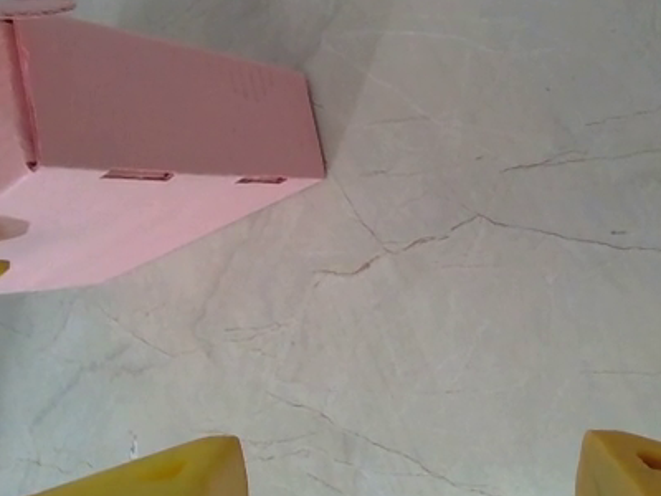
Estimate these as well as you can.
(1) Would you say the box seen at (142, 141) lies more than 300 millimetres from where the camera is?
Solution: no
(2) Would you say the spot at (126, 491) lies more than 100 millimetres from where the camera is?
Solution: no
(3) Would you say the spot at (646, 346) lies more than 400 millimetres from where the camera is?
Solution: no
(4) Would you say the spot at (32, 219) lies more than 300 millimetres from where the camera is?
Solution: no
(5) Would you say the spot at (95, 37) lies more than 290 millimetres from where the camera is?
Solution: no
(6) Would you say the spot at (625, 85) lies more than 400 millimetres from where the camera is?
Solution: no
